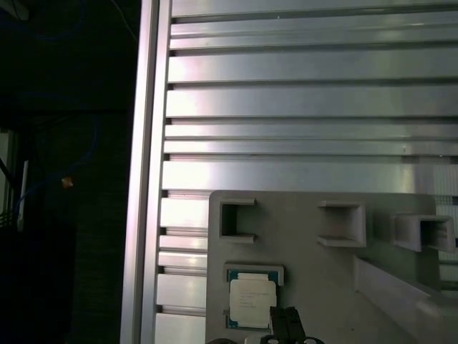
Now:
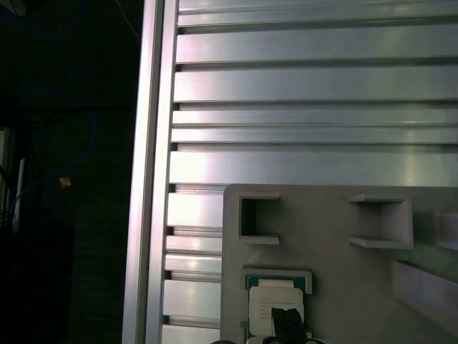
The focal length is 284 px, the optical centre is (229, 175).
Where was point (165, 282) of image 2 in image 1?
[158, 275]
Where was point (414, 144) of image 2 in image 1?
[377, 155]
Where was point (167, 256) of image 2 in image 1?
[160, 253]
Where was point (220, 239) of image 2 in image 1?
[206, 238]
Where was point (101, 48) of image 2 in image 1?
[102, 52]
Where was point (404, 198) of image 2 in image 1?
[360, 203]
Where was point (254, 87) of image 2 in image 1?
[237, 104]
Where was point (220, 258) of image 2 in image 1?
[205, 255]
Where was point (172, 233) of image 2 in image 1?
[165, 233]
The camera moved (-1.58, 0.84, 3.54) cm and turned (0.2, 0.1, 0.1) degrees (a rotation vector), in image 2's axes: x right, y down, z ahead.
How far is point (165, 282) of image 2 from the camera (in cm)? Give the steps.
Match in image 1: (158, 275)
Lens distortion: small
Corrected for the turn = (158, 275) rotated by (-0.2, -0.1, -0.1) degrees = (158, 276)
Disparity in x = 158 - 165 = -7 px, too small to triangulate
Depth by eye ≈ 25.7 cm
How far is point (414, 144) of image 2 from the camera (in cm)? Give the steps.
Match in image 1: (377, 155)
Lens distortion: small
Corrected for the turn = (377, 155) rotated by (-0.2, -0.1, -0.1) degrees = (376, 156)
Disparity in x = 376 - 414 = -38 px
Pixels from centre = 376 - 229 = 147 px
Depth = (focal length × move right - pixels from centre × move ahead) / disparity = (284 × (-1.58) - 147 × 3.54) / (-38) = (-448.72 - 520.38) / (-38) = -969.1 / (-38) = 25.5 cm
